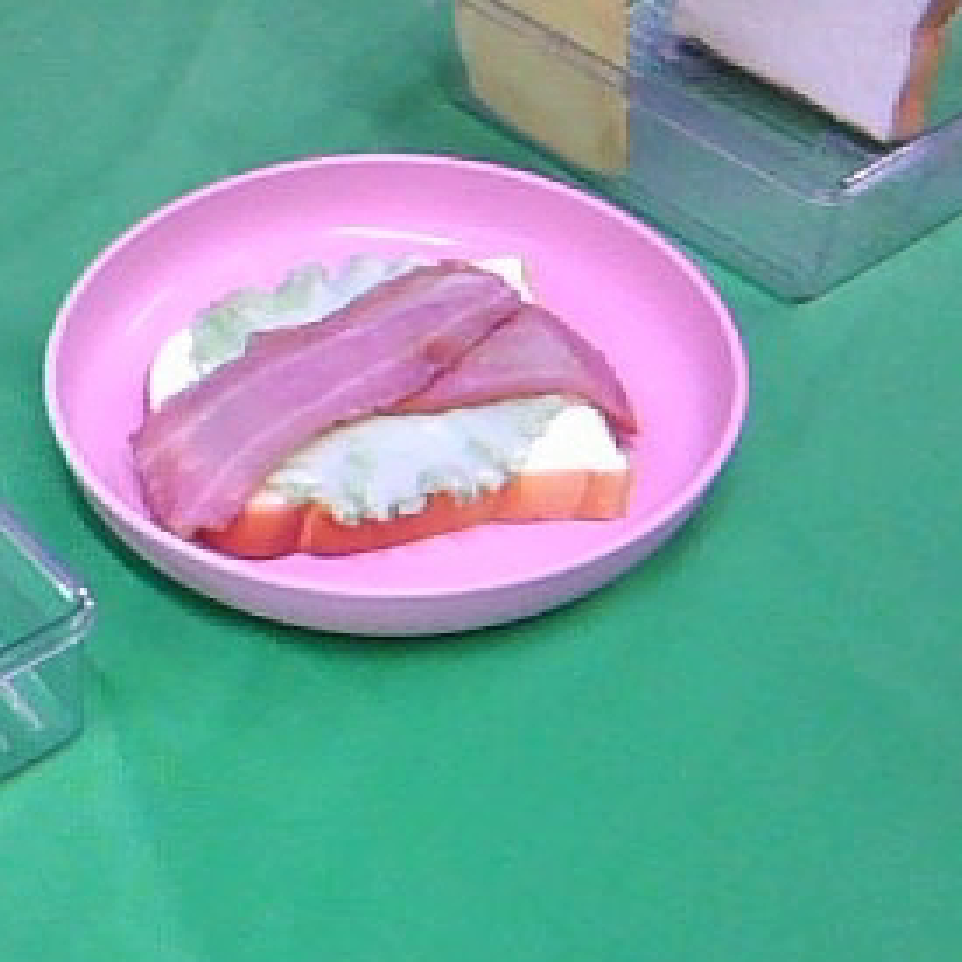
Give your best guess for how wide the sandwich at pixel (x=351, y=407) is. A rough figure will do.
Approx. 6 inches.
